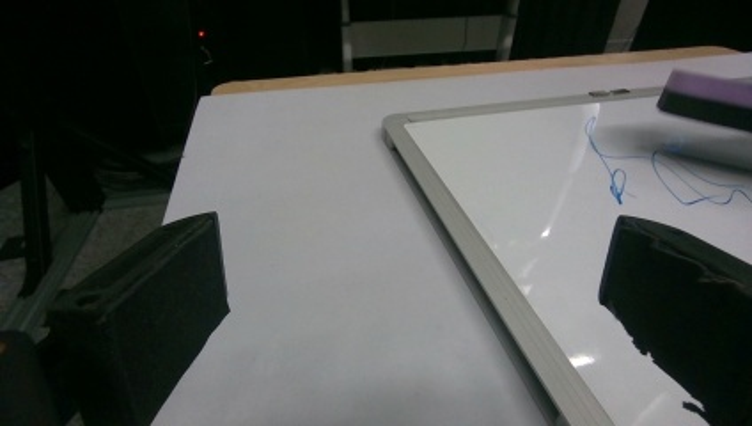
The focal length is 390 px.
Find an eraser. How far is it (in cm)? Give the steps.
Location: (710, 94)
Opposite edges: (704, 121), (709, 77)
Apparent size = sqrt((709 - 704)**2 + (121 - 77)**2) = 44 px
True size ~ 2.9 cm
Depth = focal length * true size / apparent size = 390 * 2.9 / 44 = 25.7 cm
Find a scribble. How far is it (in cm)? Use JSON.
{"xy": [619, 178], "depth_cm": 27.1}
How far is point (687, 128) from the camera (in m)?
0.33
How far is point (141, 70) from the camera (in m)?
1.29
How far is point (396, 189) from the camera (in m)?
0.28
